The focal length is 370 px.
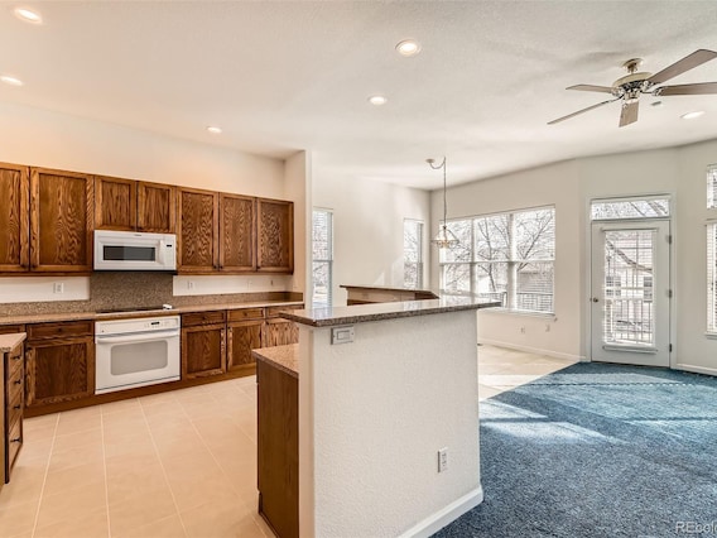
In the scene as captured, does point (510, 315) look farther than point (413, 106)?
Yes

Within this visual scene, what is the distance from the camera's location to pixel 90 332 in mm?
3518

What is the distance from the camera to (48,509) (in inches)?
80.9

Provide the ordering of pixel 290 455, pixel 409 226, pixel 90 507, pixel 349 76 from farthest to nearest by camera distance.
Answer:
pixel 409 226
pixel 349 76
pixel 90 507
pixel 290 455

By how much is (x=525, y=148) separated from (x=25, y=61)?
5.33 metres

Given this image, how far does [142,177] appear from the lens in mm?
4305

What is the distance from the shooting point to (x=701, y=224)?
4.79 meters

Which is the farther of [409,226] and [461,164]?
[409,226]

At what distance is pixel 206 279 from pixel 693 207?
642 centimetres

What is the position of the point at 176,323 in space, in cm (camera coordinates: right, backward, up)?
(-199, -400, -60)

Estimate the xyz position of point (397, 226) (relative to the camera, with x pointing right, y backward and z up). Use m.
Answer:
(0.74, -7.09, 0.81)

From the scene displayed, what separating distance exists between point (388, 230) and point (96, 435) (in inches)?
206

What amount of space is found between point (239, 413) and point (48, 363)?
5.86 ft

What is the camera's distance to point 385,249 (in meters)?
6.87

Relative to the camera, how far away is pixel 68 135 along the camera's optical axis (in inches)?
153

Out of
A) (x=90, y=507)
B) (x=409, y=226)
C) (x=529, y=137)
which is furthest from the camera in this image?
(x=409, y=226)

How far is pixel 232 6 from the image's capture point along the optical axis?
2273 mm

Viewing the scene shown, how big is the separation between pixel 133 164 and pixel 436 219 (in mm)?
5396

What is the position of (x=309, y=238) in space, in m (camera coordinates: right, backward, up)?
(-0.67, -5.05, 0.42)

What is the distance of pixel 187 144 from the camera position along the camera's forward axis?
4638mm

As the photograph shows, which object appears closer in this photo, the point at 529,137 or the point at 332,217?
the point at 529,137

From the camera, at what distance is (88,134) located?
3.98 meters

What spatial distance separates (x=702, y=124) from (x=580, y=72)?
237 cm
